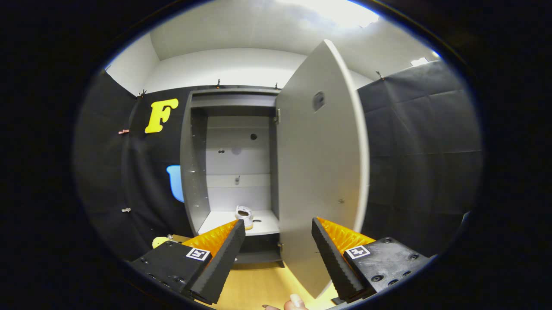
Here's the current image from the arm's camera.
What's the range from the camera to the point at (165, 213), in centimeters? 64.7 cm
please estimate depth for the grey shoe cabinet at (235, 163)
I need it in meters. 0.698 m
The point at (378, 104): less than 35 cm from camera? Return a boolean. false
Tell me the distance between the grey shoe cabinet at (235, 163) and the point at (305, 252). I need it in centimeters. 57.0 cm
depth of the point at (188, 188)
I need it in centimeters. 40.4 cm
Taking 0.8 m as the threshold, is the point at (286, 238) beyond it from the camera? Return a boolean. false
